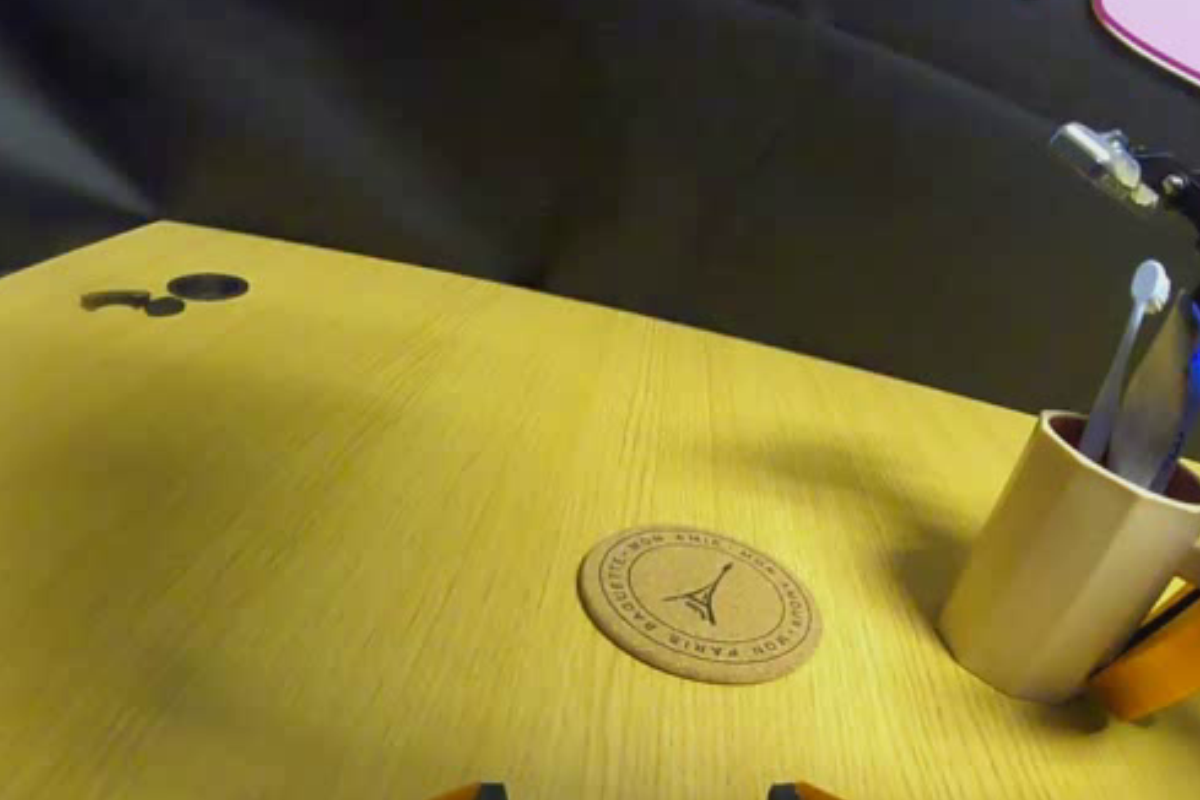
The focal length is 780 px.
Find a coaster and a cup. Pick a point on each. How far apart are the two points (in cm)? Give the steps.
Coaster: at (695, 600), depth ≈ 28.7 cm
Cup: at (1088, 538), depth ≈ 24.2 cm
Difference in the image plane ≈ 13.8 cm
Depth difference = 28.7 - 24.2 = 4.5 cm
Total distance = sqrt(difference in the image plane^2 + depth difference^2) = sqrt(13.8^2 + 4.5^2) = 14.5 cm
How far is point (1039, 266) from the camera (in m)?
0.528
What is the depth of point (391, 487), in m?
0.308
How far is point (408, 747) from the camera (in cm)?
19.3
